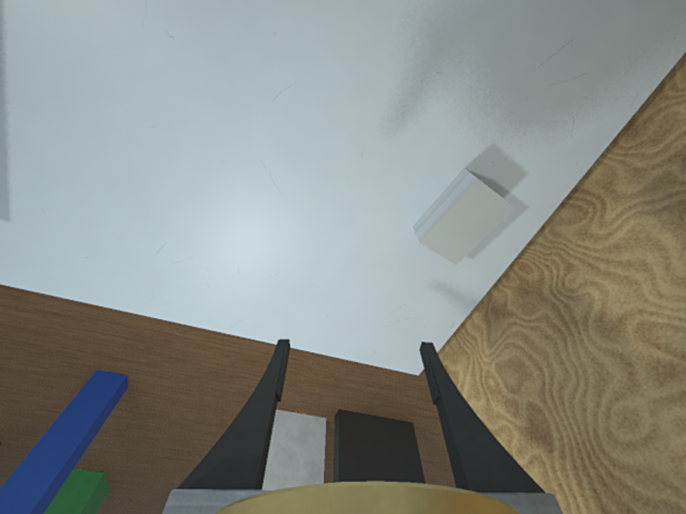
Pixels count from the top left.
### Point (605, 285) and point (252, 386): which of them is farther from the lens?
point (252, 386)

### In this image, which is closer: point (69, 228) or the block near (461, 217)?
the block near (461, 217)

### From the camera, how far is point (536, 421)? Measure in cm.
20 centimeters

